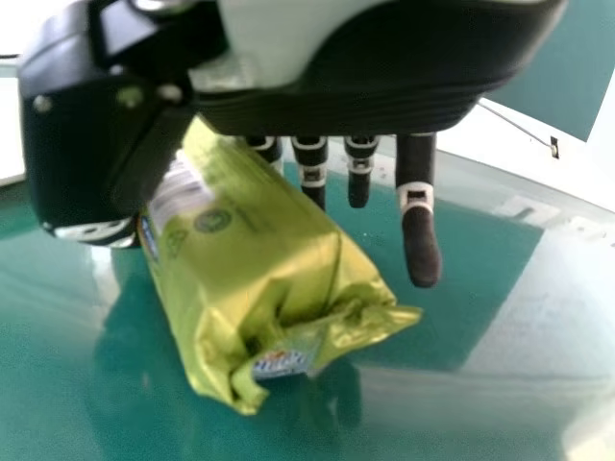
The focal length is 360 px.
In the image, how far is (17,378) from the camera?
9.5cm

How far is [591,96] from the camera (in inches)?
23.36

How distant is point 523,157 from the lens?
56.8cm

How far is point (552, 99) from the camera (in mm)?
602

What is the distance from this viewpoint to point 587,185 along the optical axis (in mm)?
591

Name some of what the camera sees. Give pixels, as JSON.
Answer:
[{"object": "packet", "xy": [260, 260]}]

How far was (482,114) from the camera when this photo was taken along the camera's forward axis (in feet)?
1.852

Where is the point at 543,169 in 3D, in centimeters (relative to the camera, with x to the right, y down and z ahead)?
(38.2, -10.9, 57.4)

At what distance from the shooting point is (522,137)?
57.1 cm

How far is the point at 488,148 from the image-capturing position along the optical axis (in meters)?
0.564
